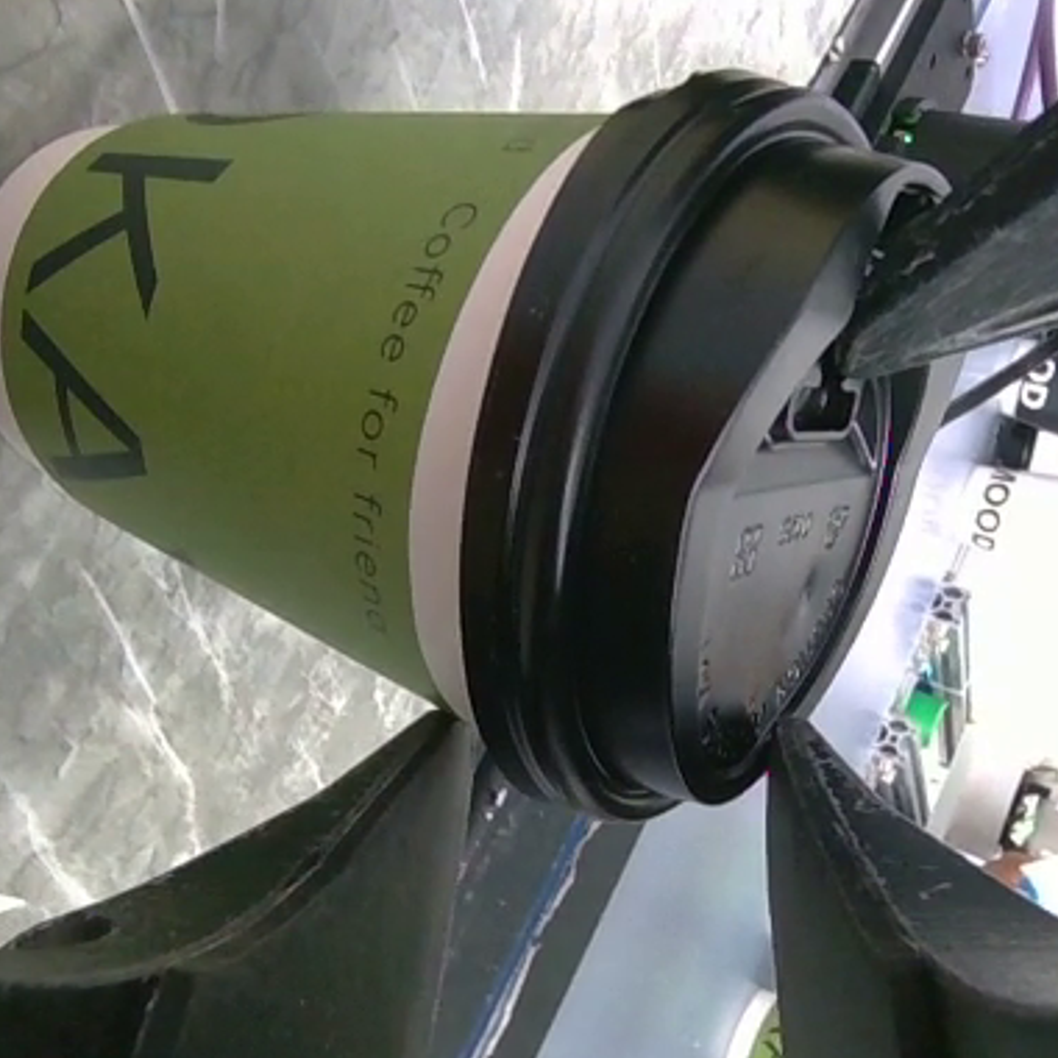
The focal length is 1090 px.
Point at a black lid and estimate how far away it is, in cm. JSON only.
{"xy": [683, 522], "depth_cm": 9.7}
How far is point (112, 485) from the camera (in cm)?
14.4
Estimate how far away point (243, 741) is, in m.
0.233
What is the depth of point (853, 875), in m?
0.090
